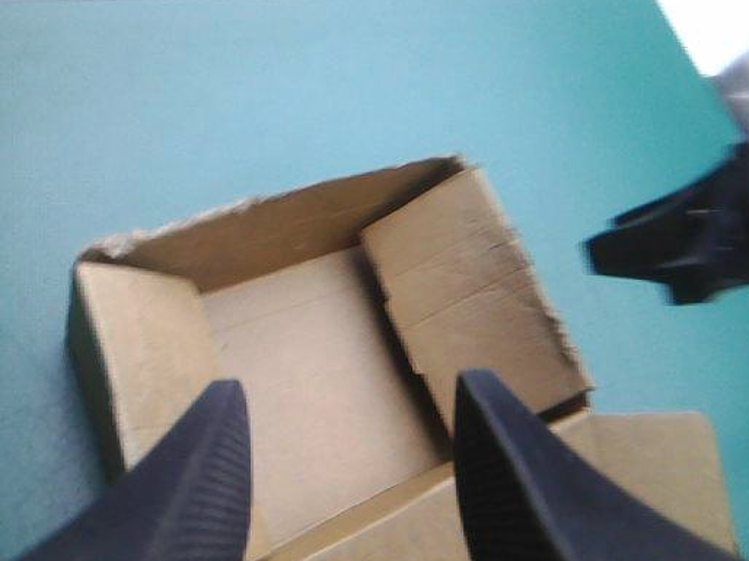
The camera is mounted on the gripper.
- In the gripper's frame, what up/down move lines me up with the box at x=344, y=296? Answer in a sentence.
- The up/down move of the end effector in its own frame that lines it up with the box at x=344, y=296 is 16.8 cm down.
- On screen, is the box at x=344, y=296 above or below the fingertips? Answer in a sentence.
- In the photo, the box at x=344, y=296 is above the fingertips.
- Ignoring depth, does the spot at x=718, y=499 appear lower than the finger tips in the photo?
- Yes.
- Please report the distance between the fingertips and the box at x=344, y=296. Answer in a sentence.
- The box at x=344, y=296 lies roughly 43.8 cm from the fingertips.
